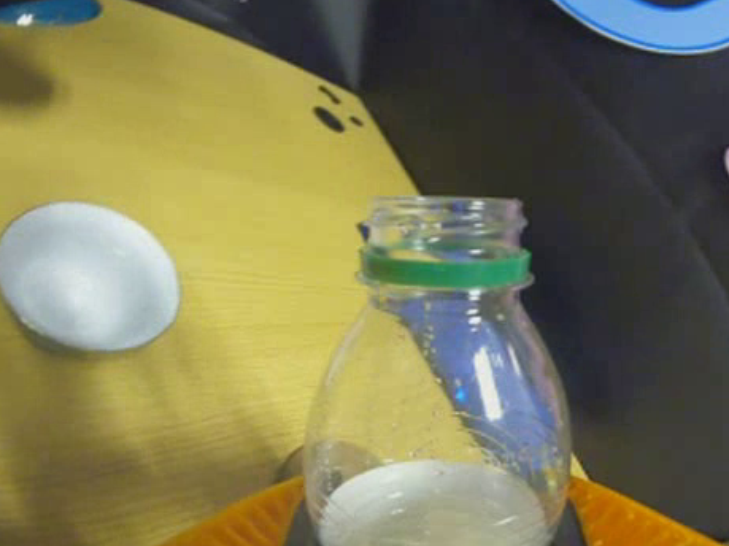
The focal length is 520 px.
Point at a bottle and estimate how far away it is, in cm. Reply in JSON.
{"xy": [440, 424], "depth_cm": 9.7}
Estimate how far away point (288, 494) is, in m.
0.129
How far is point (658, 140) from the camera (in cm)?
50.6
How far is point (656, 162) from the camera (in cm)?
51.2
